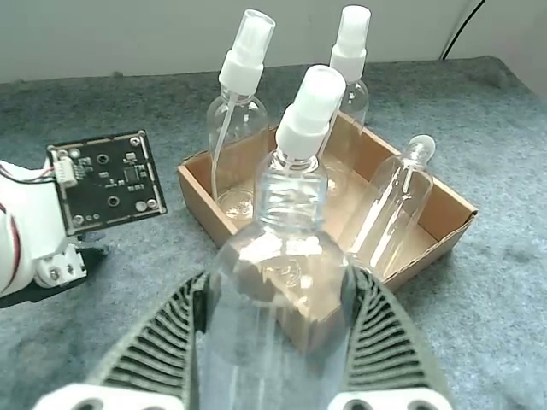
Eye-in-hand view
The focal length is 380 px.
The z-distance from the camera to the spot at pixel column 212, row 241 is 0.286 metres.
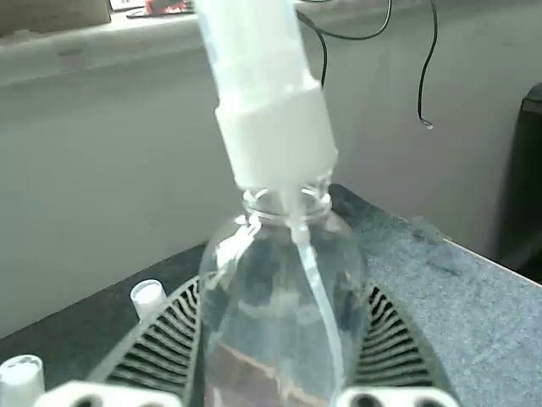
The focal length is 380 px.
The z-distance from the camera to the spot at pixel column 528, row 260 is 1.034 metres.
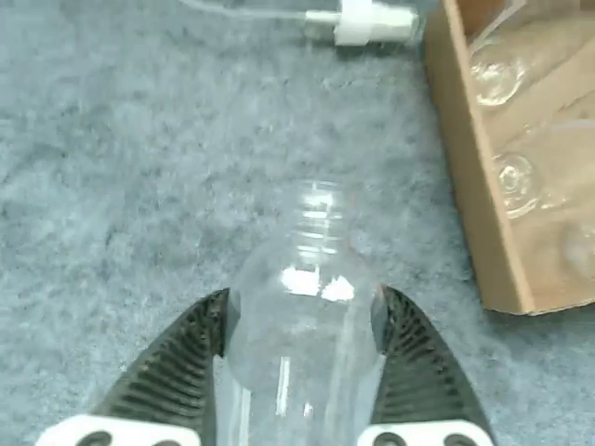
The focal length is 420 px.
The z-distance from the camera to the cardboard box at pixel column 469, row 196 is 0.212 metres.
